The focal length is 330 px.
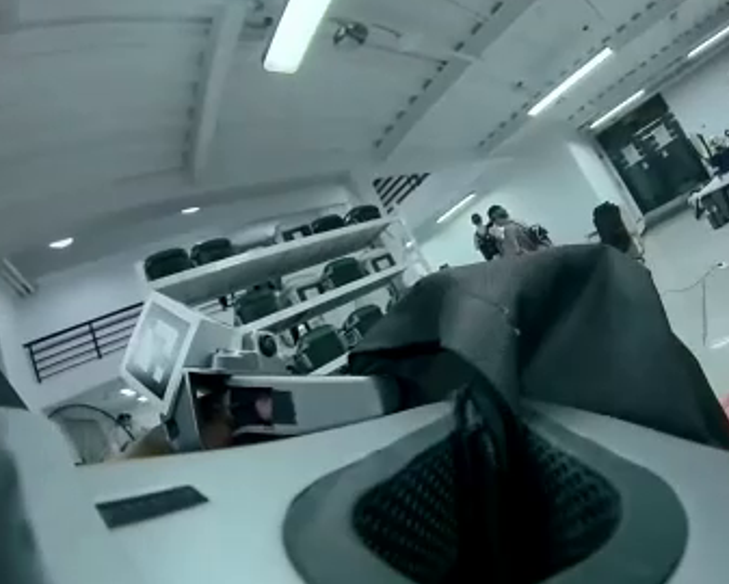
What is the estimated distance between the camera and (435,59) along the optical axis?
2490 mm

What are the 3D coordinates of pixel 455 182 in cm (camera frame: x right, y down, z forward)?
(134.2, -170.3, 477.1)

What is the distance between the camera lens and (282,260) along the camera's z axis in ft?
8.879

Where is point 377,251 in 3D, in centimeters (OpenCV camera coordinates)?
(10.8, -35.8, 301.2)

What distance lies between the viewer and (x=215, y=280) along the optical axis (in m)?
2.412

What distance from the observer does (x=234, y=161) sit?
117.50 inches

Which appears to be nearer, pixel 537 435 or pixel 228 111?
pixel 537 435

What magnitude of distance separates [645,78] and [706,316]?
433.8 centimetres

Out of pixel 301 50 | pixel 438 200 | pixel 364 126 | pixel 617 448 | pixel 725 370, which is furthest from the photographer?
pixel 438 200

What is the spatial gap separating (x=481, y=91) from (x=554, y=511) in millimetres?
4112

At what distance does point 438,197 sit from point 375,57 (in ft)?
9.929

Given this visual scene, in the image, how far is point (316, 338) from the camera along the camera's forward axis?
2520mm

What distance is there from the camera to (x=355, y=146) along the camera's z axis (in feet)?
11.706

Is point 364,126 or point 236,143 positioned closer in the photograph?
point 236,143

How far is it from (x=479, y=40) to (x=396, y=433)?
3.208m

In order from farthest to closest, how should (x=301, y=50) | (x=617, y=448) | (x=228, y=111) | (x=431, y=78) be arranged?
1. (x=431, y=78)
2. (x=228, y=111)
3. (x=301, y=50)
4. (x=617, y=448)

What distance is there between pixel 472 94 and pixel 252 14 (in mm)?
2605

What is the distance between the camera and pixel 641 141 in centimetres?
343.4

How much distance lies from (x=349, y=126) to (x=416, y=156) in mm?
1228

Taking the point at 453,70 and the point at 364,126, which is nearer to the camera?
the point at 453,70

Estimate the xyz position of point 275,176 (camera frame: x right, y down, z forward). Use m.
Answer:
(-0.905, -1.083, 3.208)

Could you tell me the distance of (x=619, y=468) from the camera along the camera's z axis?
6.4 centimetres

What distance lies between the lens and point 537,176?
14.259ft
